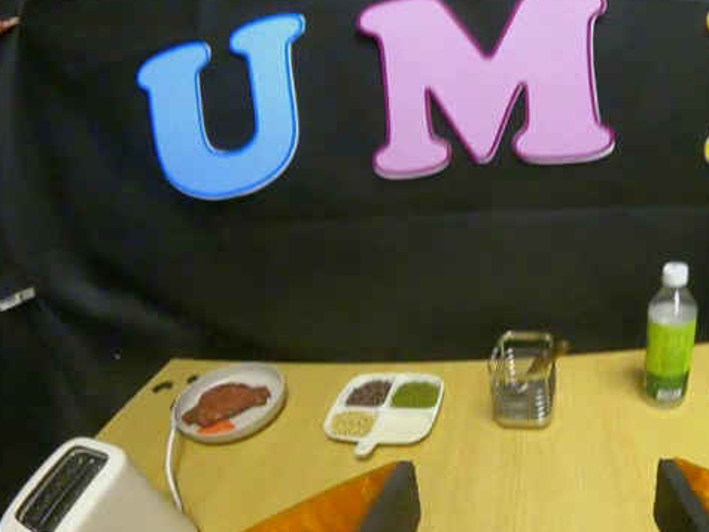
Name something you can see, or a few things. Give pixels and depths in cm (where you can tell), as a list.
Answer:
- green bottle (671, 336): 44.3 cm
- divided dish (386, 410): 62.7 cm
- clear holder (523, 379)

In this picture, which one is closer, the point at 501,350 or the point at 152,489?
the point at 152,489

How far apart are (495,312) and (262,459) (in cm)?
43.4

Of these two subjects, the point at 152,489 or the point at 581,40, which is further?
the point at 581,40

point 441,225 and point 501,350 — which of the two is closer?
point 501,350

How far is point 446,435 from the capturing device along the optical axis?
1.857 feet

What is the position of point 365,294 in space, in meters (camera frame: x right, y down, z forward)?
(0.017, 0.052, 0.797)

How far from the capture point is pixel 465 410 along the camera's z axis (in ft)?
1.986

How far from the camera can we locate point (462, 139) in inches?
25.90

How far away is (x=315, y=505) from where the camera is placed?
0.392 ft

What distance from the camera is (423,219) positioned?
719 mm

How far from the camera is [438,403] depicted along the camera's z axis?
616 millimetres

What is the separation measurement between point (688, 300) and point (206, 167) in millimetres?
757

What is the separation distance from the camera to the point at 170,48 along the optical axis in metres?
0.743

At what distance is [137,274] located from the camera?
3.131 ft

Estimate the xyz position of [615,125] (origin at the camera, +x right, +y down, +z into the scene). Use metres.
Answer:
(0.349, -0.234, 0.586)

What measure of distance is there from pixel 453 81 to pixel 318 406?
1.849 feet

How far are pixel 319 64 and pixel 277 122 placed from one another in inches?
4.67
